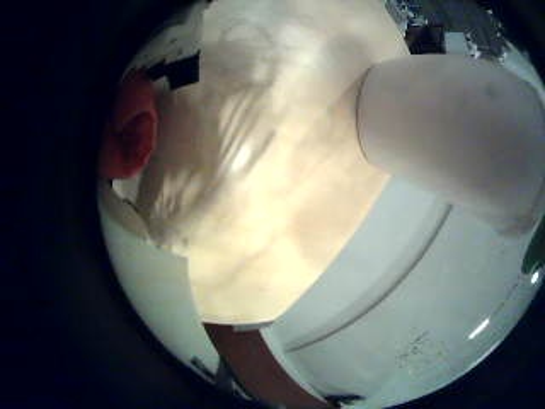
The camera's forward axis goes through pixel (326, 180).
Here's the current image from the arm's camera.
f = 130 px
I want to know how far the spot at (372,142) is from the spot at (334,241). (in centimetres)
around 18 cm
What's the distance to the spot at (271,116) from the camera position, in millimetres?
around 91 mm
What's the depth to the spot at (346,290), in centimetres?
around 57 cm
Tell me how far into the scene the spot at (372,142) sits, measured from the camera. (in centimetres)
around 13 cm
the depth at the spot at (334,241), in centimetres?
around 22 cm
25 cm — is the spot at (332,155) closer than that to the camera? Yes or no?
yes
